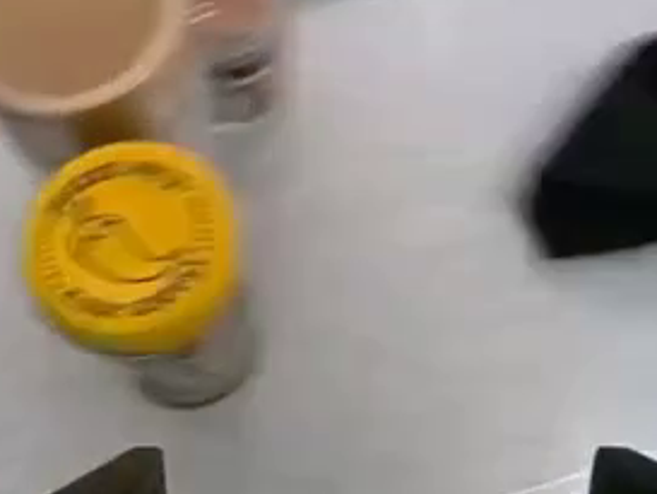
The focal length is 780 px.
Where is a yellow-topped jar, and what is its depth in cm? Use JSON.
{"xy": [131, 249], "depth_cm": 17.1}
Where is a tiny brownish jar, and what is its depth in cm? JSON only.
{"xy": [237, 20], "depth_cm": 25.4}
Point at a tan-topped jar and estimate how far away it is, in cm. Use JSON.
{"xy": [58, 8], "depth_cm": 18.4}
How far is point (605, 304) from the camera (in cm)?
29.0
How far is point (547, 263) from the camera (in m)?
0.293
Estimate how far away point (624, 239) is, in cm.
28.7
